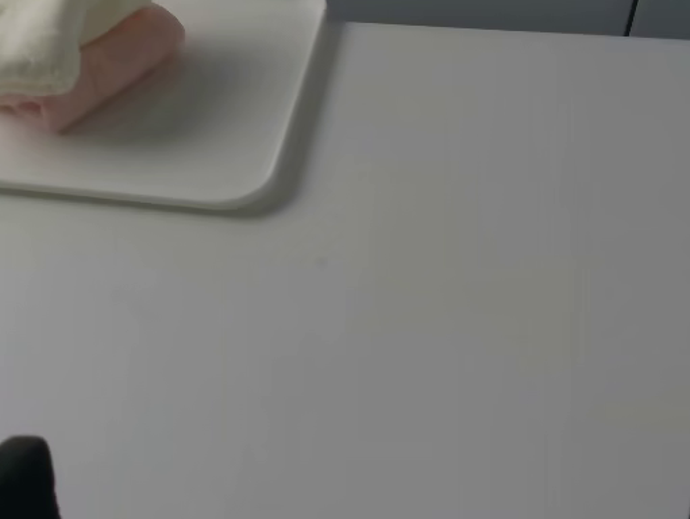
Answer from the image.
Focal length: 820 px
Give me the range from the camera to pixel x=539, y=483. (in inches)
13.8
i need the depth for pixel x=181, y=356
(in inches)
15.7
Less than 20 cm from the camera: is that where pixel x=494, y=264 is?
no
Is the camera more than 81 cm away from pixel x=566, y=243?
no
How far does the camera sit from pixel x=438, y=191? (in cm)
47.0
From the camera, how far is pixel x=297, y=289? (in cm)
42.3
